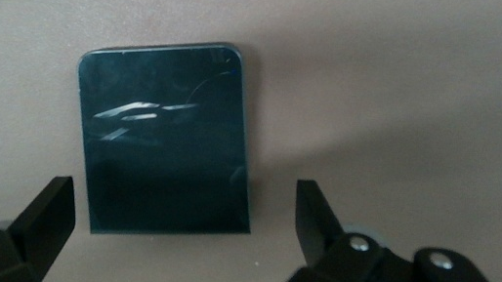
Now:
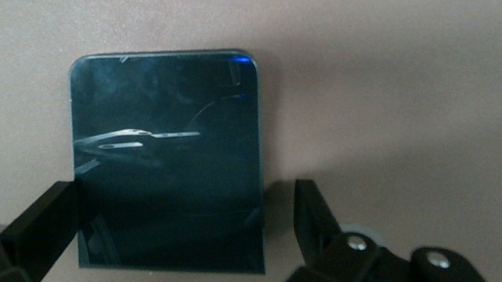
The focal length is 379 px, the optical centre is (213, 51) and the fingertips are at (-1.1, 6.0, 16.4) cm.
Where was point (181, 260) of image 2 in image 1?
[178, 223]
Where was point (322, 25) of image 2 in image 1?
[300, 21]
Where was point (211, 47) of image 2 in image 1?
[201, 41]
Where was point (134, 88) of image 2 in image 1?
[135, 78]
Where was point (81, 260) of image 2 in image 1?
[92, 226]
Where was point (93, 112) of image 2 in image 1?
[99, 100]
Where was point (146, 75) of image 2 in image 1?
[145, 67]
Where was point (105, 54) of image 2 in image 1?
[109, 48]
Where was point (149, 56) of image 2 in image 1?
[147, 50]
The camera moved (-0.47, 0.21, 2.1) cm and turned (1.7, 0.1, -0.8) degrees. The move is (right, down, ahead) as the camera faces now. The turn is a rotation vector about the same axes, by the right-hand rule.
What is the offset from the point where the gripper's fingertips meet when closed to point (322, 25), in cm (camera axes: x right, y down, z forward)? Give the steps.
Same point in image 1: (300, 21)
Lens distortion: small
Without the rotation = (300, 21) rotated by (-1.7, -0.1, 0.8) degrees = (299, 34)
Parallax in x = 299 − 322 = -23 px
Pixels from centre = 299 − 213 = 86 px
Depth = (focal length × move right − pixels from centre × move ahead) / parallax = (379 × (-0.47) − 86 × 2.1) / (-23) = (-178.13 − 180.6) / (-23) = -358.73 / (-23) = 15.6 cm
Right of the camera = (x − centre x) × depth / focal length = (322 − 213) × 15.6 / 379 = 4.5 cm
Down from the camera = (y − centre y) × depth / focal length = (25 − 51) × 15.6 / 379 = -1.1 cm
Offset = (right, down, depth) − fingertips = (4.5, -1.1, 15.6) − (-1.1, 6.0, 16.4) = (5.6, -7.1, -0.8) cm
Would closing now pinch that exact spot? no
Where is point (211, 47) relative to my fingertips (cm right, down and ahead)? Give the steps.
Same point in image 1: (201, 41)
Lens distortion: small, but the point shifts too little to triangulate reliably
Depth by eye ≈ 15.5 cm
Right of the camera = (x − centre x) × depth / focal length = (211 − 213) × 15.5 / 379 = -0.1 cm
Down from the camera = (y − centre y) × depth / focal length = (47 − 51) × 15.5 / 379 = -0.2 cm
Offset = (right, down, depth) − fingertips = (-0.1, -0.2, 15.5) − (-1.1, 6.0, 16.4) = (1.0, -6.2, -0.9) cm
Would closing now pinch that exact spot? no
